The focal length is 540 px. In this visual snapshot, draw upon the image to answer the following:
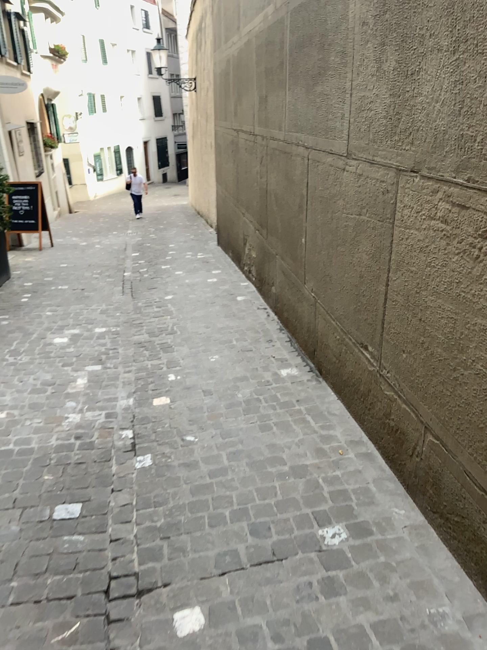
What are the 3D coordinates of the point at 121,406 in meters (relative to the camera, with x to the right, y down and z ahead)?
(-0.72, 0.53, 3.26)

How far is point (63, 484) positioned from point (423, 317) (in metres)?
1.75

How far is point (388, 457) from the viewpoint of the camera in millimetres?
2471

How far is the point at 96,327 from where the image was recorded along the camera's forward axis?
4664 millimetres

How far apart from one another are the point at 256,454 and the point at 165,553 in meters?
0.72

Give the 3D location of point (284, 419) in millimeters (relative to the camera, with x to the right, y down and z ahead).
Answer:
(227, 549, 2959)

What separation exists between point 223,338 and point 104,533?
2268 millimetres

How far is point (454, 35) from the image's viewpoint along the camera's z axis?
169 cm

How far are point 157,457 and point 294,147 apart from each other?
86.9 inches

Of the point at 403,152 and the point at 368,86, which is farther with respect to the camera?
the point at 368,86

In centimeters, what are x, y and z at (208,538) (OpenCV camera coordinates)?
(-13, 85, 210)

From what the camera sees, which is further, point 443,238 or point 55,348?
point 55,348

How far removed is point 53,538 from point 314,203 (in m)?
2.27

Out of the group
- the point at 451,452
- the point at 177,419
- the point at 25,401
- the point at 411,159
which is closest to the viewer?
the point at 451,452

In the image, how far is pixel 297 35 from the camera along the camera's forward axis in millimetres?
3535

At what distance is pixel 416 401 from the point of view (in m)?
2.10

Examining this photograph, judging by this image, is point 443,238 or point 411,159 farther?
point 411,159

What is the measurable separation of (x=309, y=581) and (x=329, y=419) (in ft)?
3.73

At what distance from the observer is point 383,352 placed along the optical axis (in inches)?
94.9

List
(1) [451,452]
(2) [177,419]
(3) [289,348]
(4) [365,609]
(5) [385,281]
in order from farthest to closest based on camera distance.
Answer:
(3) [289,348] → (2) [177,419] → (5) [385,281] → (1) [451,452] → (4) [365,609]

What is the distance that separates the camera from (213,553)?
79.6 inches

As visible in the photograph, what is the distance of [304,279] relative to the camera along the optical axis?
3.62 m

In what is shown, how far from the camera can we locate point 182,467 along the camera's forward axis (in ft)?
8.49
